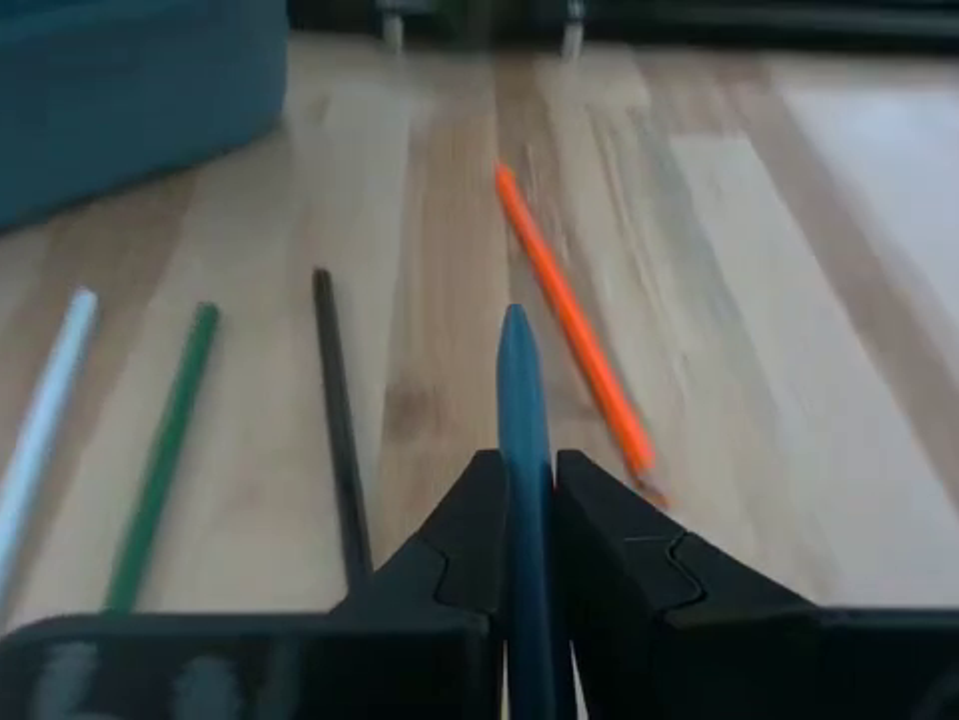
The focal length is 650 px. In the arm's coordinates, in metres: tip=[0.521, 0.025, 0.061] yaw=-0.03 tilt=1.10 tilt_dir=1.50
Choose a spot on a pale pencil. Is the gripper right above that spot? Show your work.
Pale pencil: pixel (20, 491)
Where the gripper would land: (529, 471)
Gap right in the picture: about -0.129 m
Gap up in the picture: about 0.033 m (measured in the arm's xy plane; from this camera angle, the point appears below the landing spot)
Picture right, in the arm's axes = (cos(yaw), sin(yaw)) = (cos(-0.03), sin(-0.03)) = (1.000, -0.030)
Picture up, in the arm's axes = (-sin(yaw), cos(yaw)) = (0.030, 1.000)
Move = gap right * picture right + gap up * picture up = -0.129 * (1.000, -0.030) + 0.033 * (0.030, 1.000) = (-0.128, 0.037) m
New position = tip + move = (0.521, 0.025) + (-0.128, 0.037) = (0.393, 0.062) m
Length of the move = sqrt((-0.128)^2 + 0.037^2) = 0.133 m
Lined up (within 0.02 m)? 0.133 >= 0.02, so no
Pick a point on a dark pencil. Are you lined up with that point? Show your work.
Dark pencil: pixel (340, 433)
Where the gripper would land: (529, 471)
Gap right in the picture: about -0.044 m
Gap up in the picture: about 0.058 m
Picture right, in the arm's axes = (cos(yaw), sin(yaw)) = (cos(-0.03), sin(-0.03)) = (1.000, -0.030)
Picture up, in the arm's axes = (-sin(yaw), cos(yaw)) = (0.030, 1.000)
Move = gap right * picture right + gap up * picture up = -0.044 * (1.000, -0.030) + 0.058 * (0.030, 1.000) = (-0.042, 0.059) m
New position = tip + move = (0.521, 0.025) + (-0.042, 0.059) = (0.479, 0.084) m
Length of the move = sqrt((-0.042)^2 + 0.059^2) = 0.072 m
Lined up (within 0.02 m)? 0.072 >= 0.02, so no
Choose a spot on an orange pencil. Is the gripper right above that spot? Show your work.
Orange pencil: pixel (574, 343)
Where the gripper would land: (529, 471)
Gap right in the picture: about 0.033 m
Gap up in the picture: about 0.101 m
Picture right, in the arm's axes = (cos(yaw), sin(yaw)) = (cos(-0.03), sin(-0.03)) = (1.000, -0.030)
Picture up, in the arm's axes = (-sin(yaw), cos(yaw)) = (0.030, 1.000)
Move = gap right * picture right + gap up * picture up = 0.033 * (1.000, -0.030) + 0.101 * (0.030, 1.000) = (0.036, 0.100) m
New position = tip + move = (0.521, 0.025) + (0.036, 0.100) = (0.557, 0.125) m
Length of the move = sqrt(0.036^2 + 0.100^2) = 0.106 m
Lined up (within 0.02 m)? 0.106 >= 0.02, so no
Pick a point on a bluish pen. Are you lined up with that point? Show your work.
Bluish pen: pixel (516, 371)
Where the gripper would land: (529, 471)
Gap right in the picture: about -0.002 m
Gap up in the picture: about 0.019 m
Picture right, in the arm's axes = (cos(yaw), sin(yaw)) = (cos(-0.03), sin(-0.03)) = (1.000, -0.030)
Picture up, in the arm's axes = (-sin(yaw), cos(yaw)) = (0.030, 1.000)
Move = gap right * picture right + gap up * picture up = -0.002 * (1.000, -0.030) + 0.019 * (0.030, 1.000) = (-0.001, 0.019) m
New position = tip + move = (0.521, 0.025) + (-0.001, 0.019) = (0.520, 0.044) m
Length of the move = sqrt((-0.001)^2 + 0.019^2) = 0.019 m
Lined up (within 0.02 m)? 0.019 < 0.02, so yes
